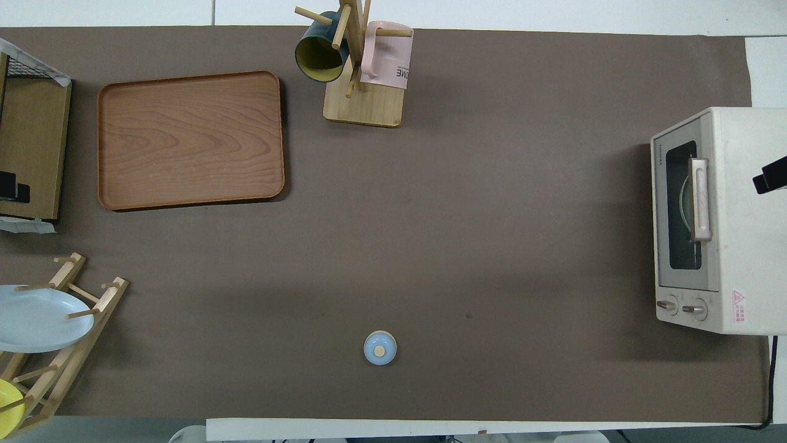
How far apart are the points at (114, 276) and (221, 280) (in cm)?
21.2
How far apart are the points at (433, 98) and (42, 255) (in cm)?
85.2
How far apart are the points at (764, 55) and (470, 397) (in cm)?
94.0
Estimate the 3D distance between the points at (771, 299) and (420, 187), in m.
0.596
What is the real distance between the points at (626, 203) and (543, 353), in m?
0.345
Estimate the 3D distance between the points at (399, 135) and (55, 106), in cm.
69.9
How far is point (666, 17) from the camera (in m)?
0.893
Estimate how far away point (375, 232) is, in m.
0.849
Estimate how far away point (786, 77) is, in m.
0.880
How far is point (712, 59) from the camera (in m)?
0.882
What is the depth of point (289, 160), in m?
0.859
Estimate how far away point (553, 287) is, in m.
0.841
